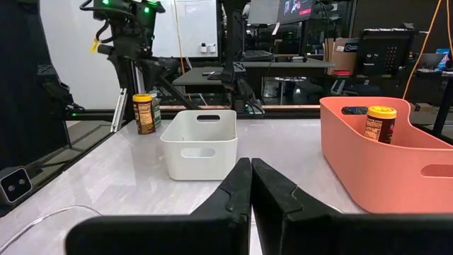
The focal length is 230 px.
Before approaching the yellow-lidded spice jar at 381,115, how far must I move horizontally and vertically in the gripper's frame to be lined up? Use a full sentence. To center the yellow-lidded spice jar at 381,115 on the tool axis, the gripper moves 26.1 centimetres right and 6.5 centimetres down.
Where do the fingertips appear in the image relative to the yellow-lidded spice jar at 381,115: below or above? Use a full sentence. In the image, the fingertips are below the yellow-lidded spice jar at 381,115.
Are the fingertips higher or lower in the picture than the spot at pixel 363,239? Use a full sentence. In the picture, the fingertips appear higher than the spot at pixel 363,239.
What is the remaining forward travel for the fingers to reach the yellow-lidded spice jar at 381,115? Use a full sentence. Along the gripper's pointing direction, the yellow-lidded spice jar at 381,115 lies ahead of the fingertips by 29.1 centimetres.
